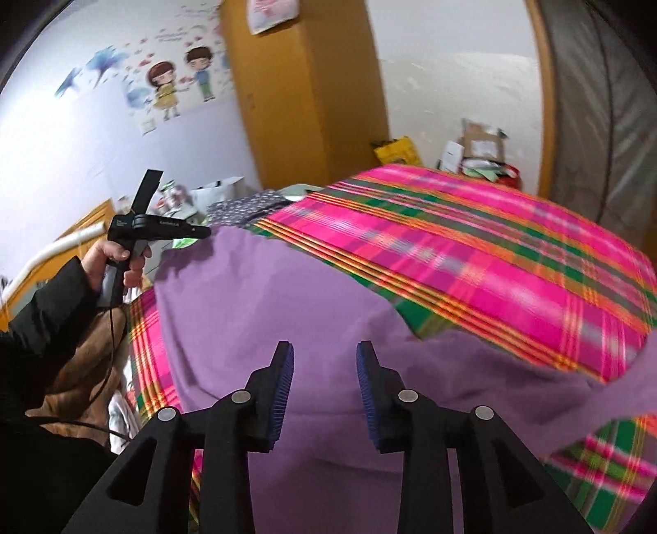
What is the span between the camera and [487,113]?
2.862ft

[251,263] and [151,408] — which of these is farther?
[251,263]

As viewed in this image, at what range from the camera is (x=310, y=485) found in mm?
130

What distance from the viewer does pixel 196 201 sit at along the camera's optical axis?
1.396 metres

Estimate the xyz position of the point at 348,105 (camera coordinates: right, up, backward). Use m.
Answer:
(0.104, 0.933, -1.099)

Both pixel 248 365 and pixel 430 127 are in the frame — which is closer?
pixel 248 365

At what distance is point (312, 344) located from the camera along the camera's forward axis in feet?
0.748

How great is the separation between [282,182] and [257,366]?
55.14 inches

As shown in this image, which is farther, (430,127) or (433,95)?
(430,127)

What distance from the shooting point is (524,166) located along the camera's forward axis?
2.899 feet

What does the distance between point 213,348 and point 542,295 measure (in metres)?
0.373

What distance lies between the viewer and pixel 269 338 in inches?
9.54

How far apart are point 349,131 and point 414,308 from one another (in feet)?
4.117

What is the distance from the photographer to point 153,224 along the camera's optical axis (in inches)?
11.33

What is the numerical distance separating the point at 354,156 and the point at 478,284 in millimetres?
1248

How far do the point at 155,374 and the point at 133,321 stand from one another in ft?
0.484

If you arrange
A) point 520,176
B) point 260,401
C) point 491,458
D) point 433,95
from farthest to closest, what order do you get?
1. point 433,95
2. point 520,176
3. point 260,401
4. point 491,458

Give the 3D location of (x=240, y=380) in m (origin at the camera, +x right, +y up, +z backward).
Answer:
(-0.080, -0.089, -0.208)

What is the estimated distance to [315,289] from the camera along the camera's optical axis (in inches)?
10.86

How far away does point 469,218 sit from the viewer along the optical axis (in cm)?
36.1

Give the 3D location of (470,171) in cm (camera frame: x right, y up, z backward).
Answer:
(65.3, 50.7, -95.2)

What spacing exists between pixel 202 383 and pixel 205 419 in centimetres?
17.0

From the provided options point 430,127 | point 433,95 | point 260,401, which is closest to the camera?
point 260,401
